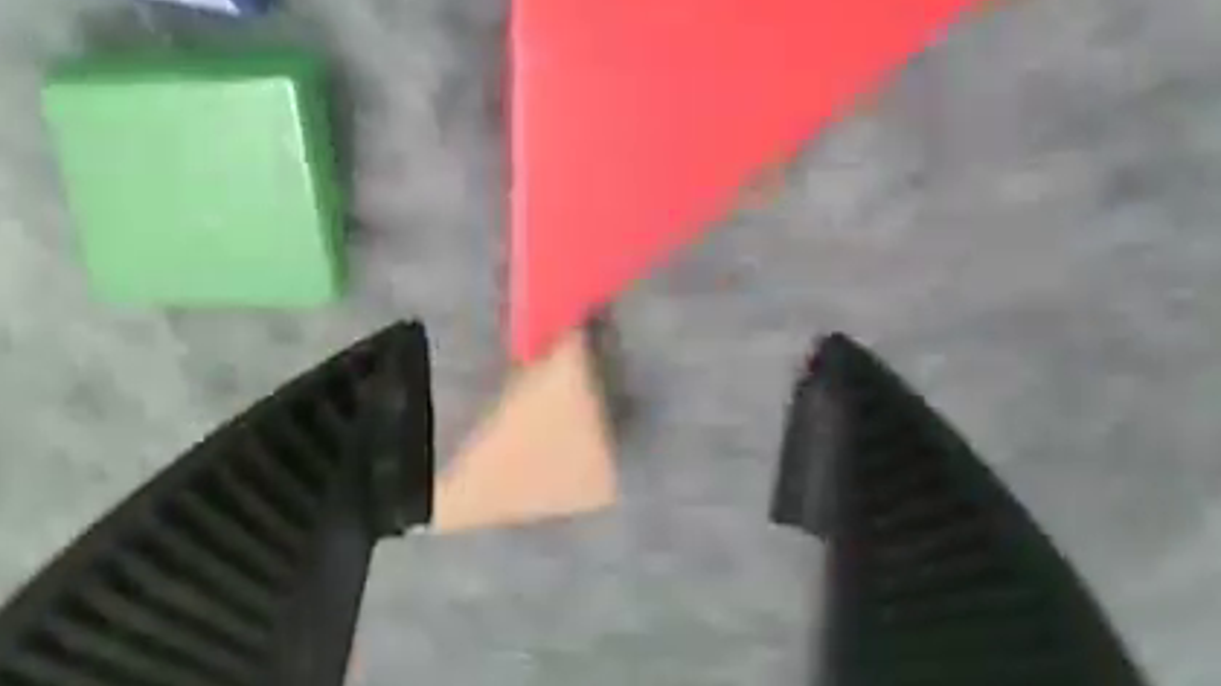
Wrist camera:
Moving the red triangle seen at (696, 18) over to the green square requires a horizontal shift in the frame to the left.
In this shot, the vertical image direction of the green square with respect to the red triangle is down.
